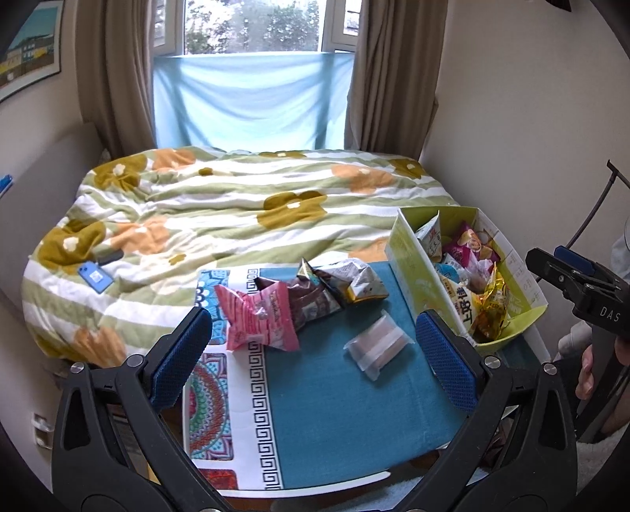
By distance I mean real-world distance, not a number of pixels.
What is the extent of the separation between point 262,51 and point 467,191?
144.4 centimetres

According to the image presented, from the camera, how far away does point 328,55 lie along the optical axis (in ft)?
3.862

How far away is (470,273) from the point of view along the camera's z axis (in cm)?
43.6

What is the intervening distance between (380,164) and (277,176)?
614 millimetres

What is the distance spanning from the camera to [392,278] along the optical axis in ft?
1.691

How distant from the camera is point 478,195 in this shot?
3.344 ft

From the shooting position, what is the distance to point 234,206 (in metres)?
0.963

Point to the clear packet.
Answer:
(379, 344)

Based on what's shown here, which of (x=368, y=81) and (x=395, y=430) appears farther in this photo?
(x=368, y=81)

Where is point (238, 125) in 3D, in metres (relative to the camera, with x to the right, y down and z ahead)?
(-0.482, -0.736, 1.355)

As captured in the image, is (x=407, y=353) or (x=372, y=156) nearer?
(x=407, y=353)

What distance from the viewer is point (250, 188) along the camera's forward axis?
3.338 ft

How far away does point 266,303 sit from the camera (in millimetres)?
355

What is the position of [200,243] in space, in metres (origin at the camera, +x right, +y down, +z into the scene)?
(-0.411, 0.006, 0.806)

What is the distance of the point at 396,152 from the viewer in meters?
1.530

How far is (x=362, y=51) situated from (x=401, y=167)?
0.727m

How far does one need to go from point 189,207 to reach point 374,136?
1151 mm

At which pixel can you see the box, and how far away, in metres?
(414, 260), 0.419 metres

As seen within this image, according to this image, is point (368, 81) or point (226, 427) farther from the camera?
point (368, 81)
